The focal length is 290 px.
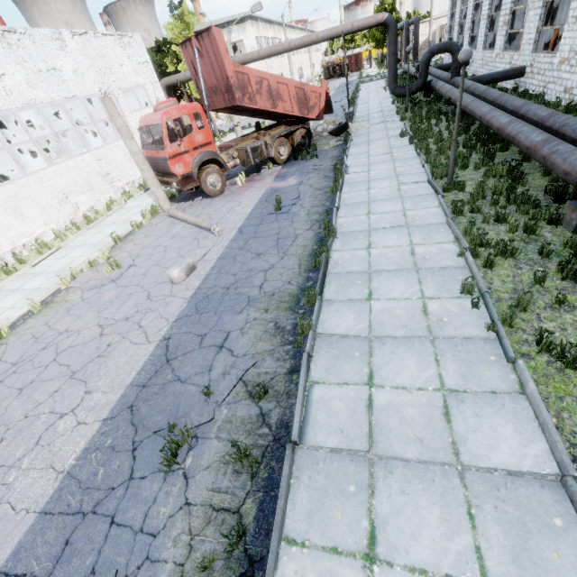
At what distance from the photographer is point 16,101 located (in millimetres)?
12797

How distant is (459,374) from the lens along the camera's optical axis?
4.27m

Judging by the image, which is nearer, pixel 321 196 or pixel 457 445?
pixel 457 445

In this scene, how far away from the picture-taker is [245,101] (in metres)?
12.8

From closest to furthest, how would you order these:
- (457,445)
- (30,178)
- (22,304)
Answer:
(457,445) → (22,304) → (30,178)

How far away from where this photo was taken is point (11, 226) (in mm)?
12438

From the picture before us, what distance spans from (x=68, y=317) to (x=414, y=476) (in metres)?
8.90

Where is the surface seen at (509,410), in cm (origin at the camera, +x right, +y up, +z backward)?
(283, -156, -369)

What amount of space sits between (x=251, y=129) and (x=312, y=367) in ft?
96.3

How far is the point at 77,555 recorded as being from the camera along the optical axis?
11.5ft

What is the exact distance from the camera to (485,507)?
3.06 m

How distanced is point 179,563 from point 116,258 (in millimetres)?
9711

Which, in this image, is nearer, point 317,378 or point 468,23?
point 317,378

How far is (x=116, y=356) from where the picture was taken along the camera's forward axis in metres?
6.23

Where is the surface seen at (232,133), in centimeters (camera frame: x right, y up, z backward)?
(-560, 1537, -2869)

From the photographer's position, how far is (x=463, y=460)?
342 cm

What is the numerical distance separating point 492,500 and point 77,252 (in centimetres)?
1431

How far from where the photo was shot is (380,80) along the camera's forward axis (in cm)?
3822

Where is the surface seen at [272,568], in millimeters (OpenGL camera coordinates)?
(-162, -2877, -2965)

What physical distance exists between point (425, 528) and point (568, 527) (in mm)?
1327

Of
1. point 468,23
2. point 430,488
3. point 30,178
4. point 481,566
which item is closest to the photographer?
point 481,566

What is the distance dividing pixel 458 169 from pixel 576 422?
8.61m
